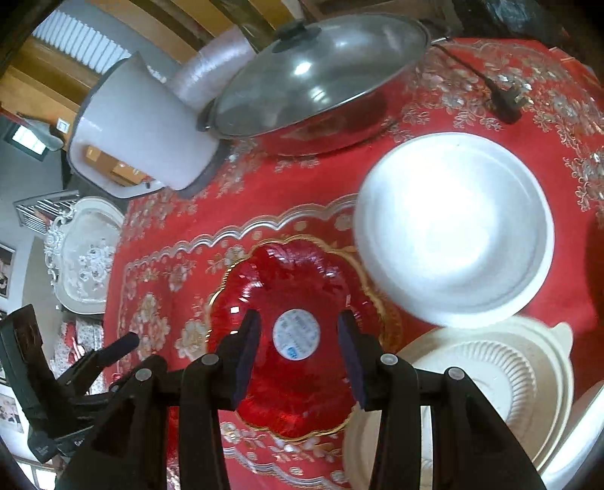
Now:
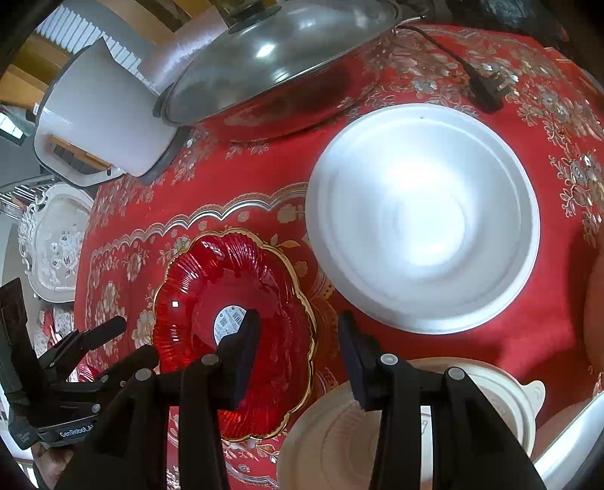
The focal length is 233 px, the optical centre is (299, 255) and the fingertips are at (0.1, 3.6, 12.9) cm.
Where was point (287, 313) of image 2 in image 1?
[358, 312]
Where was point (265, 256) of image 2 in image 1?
[332, 259]
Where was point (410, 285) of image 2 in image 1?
[444, 289]
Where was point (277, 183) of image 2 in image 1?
[331, 194]
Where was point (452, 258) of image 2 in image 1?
[478, 265]
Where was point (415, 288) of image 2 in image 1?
[448, 292]
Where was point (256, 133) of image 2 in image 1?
[307, 148]
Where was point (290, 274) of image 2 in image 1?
[359, 276]
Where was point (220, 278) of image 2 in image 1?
[282, 283]
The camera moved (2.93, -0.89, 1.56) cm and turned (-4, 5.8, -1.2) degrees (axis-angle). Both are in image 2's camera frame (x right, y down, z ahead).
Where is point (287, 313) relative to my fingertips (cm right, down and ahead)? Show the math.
Same point in image 1: (358, 312)
Lens distortion: small
With the camera's turn undone = (358, 312) rotated by (4, -5.8, 1.2) degrees = (332, 295)
Disparity in x = 332 - 287 = 45 px
Pixels from centre = 332 - 299 = 33 px
Depth = (focal length * move right - pixels from centre * move ahead) / disparity = (233 * 2.93 - 33 * 1.56) / 45 = (682.69 - 51.48) / 45 = 631.21 / 45 = 14.0 cm
Right of the camera = (x - centre x) * depth / focal length = (287 - 299) * 14.0 / 233 = -0.7 cm
Down from the camera = (y - centre y) * depth / focal length = (313 - 255) * 14.0 / 233 = 3.5 cm
From the fingertips = (right, down, depth) - fingertips = (-0.7, 3.5, 14.0) - (0.1, 3.6, 12.9) = (-0.8, -0.1, 1.1) cm
If I closed now, would that point be between the fingertips? maybe
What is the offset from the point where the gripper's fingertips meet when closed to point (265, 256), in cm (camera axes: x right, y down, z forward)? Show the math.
Same point in image 1: (332, 259)
Lens distortion: small
With the camera's turn undone = (332, 259) rotated by (4, -5.8, 1.2) degrees = (308, 243)
Disparity in x = 308 - 265 = 43 px
Pixels from centre = 308 - 299 = 9 px
Depth = (focal length * move right - pixels from centre * move ahead) / disparity = (233 * 2.93 - 9 * 1.56) / 43 = (682.69 - 14.04) / 43 = 668.65 / 43 = 15.5 cm
Right of the camera = (x - centre x) * depth / focal length = (265 - 299) * 15.5 / 233 = -2.3 cm
Down from the camera = (y - centre y) * depth / focal length = (256 - 255) * 15.5 / 233 = 0.1 cm
From the fingertips = (right, down, depth) - fingertips = (-2.3, 0.1, 15.5) - (0.1, 3.6, 12.9) = (-2.4, -3.5, 2.6) cm
If I closed now, would that point be between the fingertips? no
